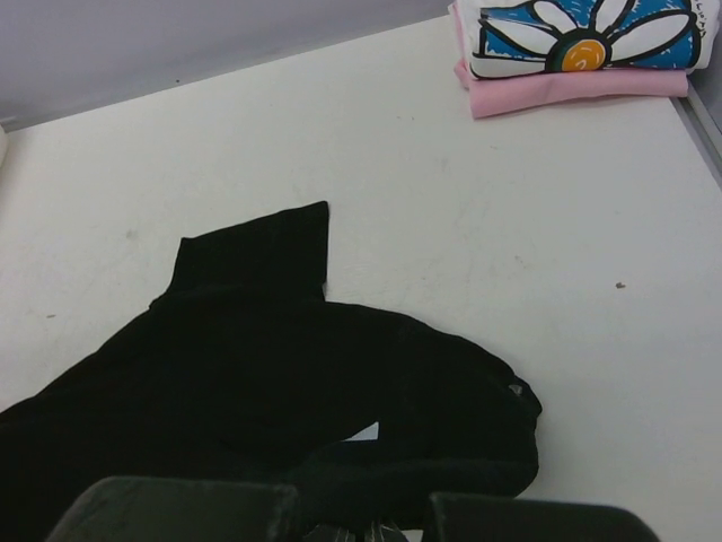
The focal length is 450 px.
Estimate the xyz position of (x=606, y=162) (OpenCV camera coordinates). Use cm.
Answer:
(23.1, -10.0, 41.0)

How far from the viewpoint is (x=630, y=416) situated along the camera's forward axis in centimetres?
32.6

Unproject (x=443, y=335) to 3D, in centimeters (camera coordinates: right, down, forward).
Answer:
(6.5, 5.0, 33.9)

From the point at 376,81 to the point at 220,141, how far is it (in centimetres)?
19.1

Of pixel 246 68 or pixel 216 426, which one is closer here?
pixel 216 426

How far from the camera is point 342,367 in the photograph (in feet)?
1.182

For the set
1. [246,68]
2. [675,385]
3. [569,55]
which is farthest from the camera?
[246,68]

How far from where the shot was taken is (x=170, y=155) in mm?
517

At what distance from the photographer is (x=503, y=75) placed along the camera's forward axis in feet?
1.450

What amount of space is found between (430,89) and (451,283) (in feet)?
0.746

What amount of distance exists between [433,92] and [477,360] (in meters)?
0.302

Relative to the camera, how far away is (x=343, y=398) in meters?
0.349

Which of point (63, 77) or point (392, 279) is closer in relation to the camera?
point (392, 279)

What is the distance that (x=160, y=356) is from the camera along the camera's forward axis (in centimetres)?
40.8

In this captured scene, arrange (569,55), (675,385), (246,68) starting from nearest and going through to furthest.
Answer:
(675,385) < (569,55) < (246,68)

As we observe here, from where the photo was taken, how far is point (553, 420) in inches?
13.19

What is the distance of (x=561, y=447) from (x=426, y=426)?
4.20 inches

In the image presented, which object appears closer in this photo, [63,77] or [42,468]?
[42,468]

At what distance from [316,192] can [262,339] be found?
0.527 feet

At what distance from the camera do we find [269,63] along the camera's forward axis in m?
0.547

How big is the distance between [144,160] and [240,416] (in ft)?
1.093

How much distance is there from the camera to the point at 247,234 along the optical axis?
451mm

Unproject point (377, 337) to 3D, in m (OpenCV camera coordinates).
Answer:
(0.015, 0.055, 0.362)
